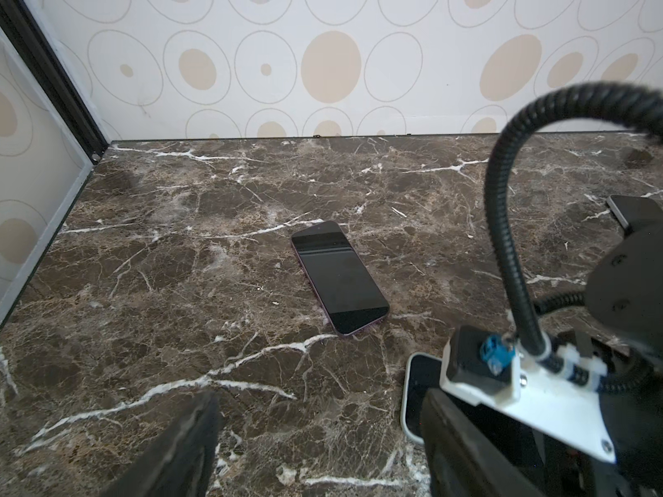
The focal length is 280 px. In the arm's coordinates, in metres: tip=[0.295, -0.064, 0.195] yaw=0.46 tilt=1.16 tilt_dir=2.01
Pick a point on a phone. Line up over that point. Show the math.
Phone: at (352, 299)
Spot straight below the gripper: (309, 462)
Offset right in the image ≈ 0.047 m
Offset up in the image ≈ 0.143 m
Image right, in the arm's axes = (cos(yaw), sin(yaw)) = (cos(0.46), sin(0.46)) = (0.896, 0.444)
Image up, in the arm's axes = (-sin(yaw), cos(yaw)) = (-0.444, 0.896)
Move = offset right · image right + offset up · image up = 0.047 · (0.896, 0.444) + 0.143 · (-0.444, 0.896) = (-0.021, 0.149) m
Goal = tip + move = (0.295, -0.064) + (-0.021, 0.149) = (0.274, 0.085) m
Length of the move = √((-0.021)² + 0.149²) = 0.150 m
Lined up before moving (within 0.02 m)? 0.150 ≥ 0.02, so no
